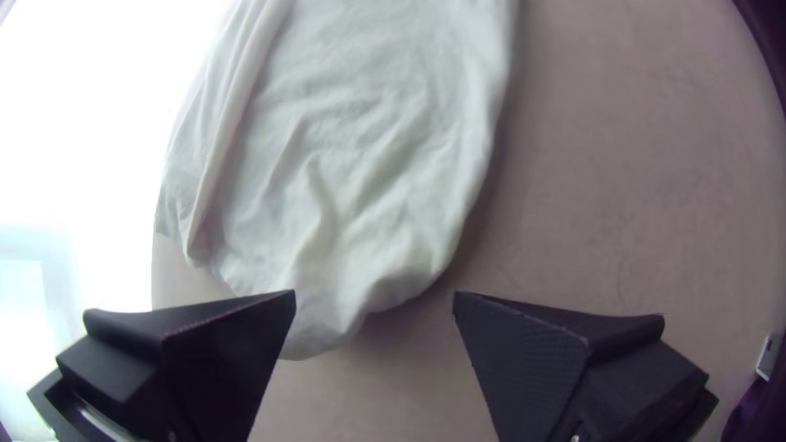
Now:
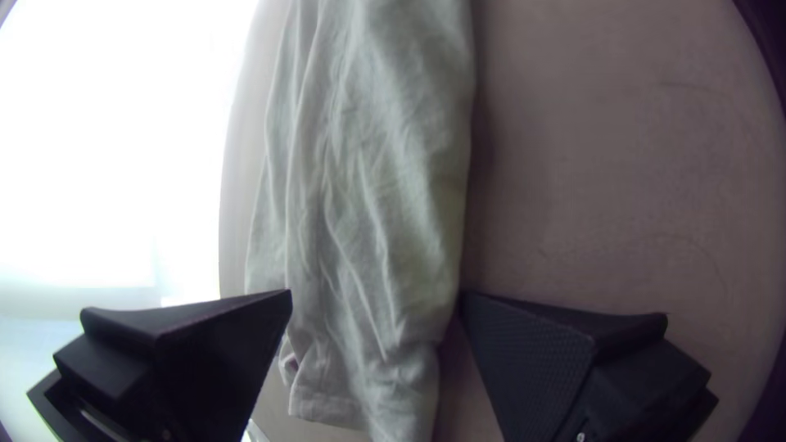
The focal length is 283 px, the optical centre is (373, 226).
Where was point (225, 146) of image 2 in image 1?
[206, 60]
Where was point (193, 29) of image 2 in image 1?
out of view
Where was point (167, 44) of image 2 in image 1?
out of view
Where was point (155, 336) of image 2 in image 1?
on the gripper
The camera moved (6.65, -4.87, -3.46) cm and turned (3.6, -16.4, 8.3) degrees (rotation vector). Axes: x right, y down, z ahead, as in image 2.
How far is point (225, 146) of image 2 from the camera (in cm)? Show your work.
Match in image 1: (206, 60)
Lens distortion: too large to triangulate
Depth by eye ≈ 37.5 cm
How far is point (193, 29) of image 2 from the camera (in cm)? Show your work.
Match in image 1: out of view, so can't triangulate
Depth by eye ≈ 42.6 cm
